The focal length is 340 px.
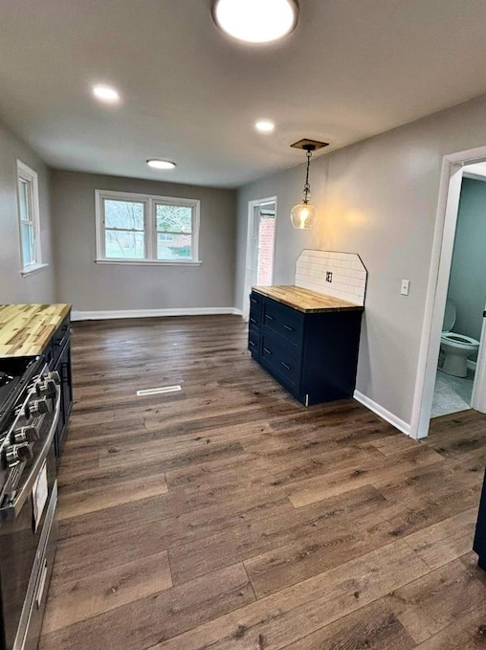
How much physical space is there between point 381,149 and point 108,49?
86.3 inches

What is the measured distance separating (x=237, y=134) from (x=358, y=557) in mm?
3235

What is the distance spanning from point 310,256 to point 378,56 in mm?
2419

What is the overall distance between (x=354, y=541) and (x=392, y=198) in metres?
2.44

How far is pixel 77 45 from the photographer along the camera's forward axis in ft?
5.58

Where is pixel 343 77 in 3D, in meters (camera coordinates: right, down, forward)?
(0.60, -1.46, 1.81)

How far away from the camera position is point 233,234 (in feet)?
21.2

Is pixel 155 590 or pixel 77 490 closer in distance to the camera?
pixel 155 590

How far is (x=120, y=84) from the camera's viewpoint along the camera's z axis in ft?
7.04

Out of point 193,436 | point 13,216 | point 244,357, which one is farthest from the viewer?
point 244,357

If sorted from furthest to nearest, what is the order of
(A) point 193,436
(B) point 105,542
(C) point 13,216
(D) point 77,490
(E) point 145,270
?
(E) point 145,270, (C) point 13,216, (A) point 193,436, (D) point 77,490, (B) point 105,542

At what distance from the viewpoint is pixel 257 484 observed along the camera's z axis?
2.18 m

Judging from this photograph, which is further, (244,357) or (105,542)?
(244,357)

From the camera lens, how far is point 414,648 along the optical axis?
4.43ft

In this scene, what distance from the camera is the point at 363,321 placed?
3176 millimetres

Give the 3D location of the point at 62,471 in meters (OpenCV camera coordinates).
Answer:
(-1.12, 0.90, 2.31)

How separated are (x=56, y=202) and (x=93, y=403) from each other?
3838 millimetres

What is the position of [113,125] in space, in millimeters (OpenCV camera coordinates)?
(-1178, -1836, 2994)

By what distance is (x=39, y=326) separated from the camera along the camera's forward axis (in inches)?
82.5

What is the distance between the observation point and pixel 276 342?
11.7 ft

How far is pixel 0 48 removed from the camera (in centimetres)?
179

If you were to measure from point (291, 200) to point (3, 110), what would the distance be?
304cm
